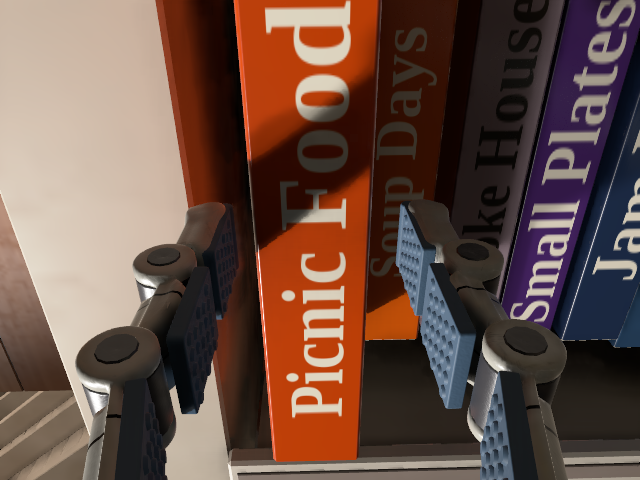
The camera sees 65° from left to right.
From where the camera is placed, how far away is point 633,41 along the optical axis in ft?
0.70

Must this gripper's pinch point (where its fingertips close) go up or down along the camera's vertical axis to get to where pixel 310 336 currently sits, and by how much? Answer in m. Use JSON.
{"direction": "down", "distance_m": 0.027}

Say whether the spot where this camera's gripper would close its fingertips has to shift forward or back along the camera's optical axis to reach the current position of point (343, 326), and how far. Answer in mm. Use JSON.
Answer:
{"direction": "forward", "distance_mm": 33}

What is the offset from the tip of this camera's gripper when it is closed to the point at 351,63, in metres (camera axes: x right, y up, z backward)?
(0.009, 0.052, 0.012)

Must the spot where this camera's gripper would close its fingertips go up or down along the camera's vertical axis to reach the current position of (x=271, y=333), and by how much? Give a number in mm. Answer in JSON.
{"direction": "down", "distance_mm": 26}

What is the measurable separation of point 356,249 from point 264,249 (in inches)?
1.13

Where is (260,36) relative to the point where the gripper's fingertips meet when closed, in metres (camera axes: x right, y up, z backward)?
(-0.014, 0.057, 0.016)

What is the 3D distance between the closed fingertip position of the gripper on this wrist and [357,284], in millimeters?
28

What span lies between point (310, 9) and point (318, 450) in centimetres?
16.6

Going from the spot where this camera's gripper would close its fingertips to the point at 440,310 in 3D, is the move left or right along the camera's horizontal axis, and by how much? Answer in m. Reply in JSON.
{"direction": "right", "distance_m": 0.027}

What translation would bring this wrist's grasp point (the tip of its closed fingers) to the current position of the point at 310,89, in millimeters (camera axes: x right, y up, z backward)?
(-2, 46, 9)

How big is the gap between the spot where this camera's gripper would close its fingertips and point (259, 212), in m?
0.03

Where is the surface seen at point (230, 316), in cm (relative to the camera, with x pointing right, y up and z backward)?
(-5.4, -4.7, -30.4)

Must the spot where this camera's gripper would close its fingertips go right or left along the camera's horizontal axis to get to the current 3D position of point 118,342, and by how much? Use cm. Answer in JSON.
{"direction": "left", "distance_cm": 3.7}

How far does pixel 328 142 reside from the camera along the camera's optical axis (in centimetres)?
13.9

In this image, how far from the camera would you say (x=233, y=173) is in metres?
0.33

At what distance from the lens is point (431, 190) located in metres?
0.24

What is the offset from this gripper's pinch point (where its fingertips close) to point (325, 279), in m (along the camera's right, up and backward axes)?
(0.002, -0.006, -0.022)

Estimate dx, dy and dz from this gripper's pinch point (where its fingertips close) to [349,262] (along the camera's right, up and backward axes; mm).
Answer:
(10, 0, -19)

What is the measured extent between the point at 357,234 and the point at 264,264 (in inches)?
1.22
